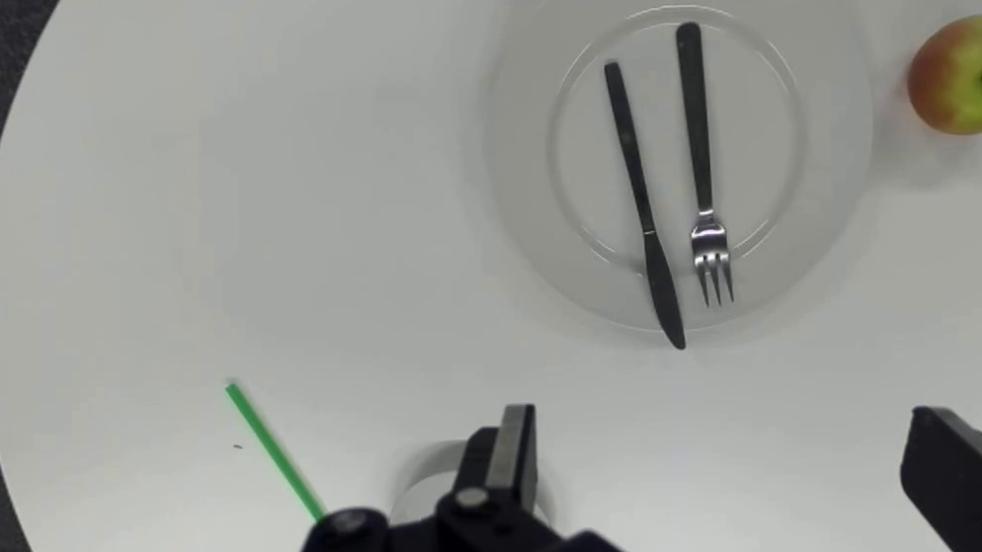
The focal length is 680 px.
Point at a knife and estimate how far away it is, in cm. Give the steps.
Location: (638, 180)
Edge pixels: (606, 64), (676, 347)
Apparent size = √((676 − 606)² + (347 − 64)²) = 292 px
True size ≈ 20.1 cm
Depth = focal length × true size ÷ apparent size = 680 × 20.1 ÷ 292 = 46.8 cm
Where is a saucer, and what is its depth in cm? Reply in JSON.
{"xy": [418, 492], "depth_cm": 57.8}
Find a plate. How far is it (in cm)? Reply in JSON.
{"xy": [522, 160], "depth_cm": 46.9}
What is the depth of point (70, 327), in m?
0.551
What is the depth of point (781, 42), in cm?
44.4
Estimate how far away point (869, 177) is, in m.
0.476
